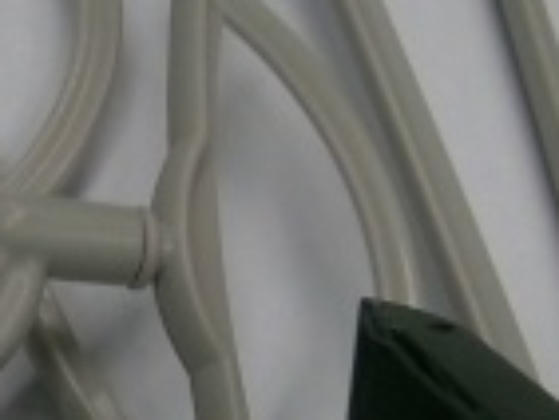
Weighing the spot at pixel (517, 390) against the spot at pixel (128, 105) for camera distance, the nearer is the spot at pixel (517, 390).
In camera coordinates, the spot at pixel (109, 168) has a depth of 7 in.
Measured from the camera, the spot at pixel (338, 247) is 7 in away.
Along the camera's viewing axis, the spot at pixel (323, 105) is 7 in out.
The distance between the camera and the spot at pixel (493, 81) comes out to 9 in.
The spot at pixel (449, 287) has a depth from the camera of 7 in.
The spot at pixel (493, 81) lies at a distance from the spot at pixel (323, 105) of about 2 in.
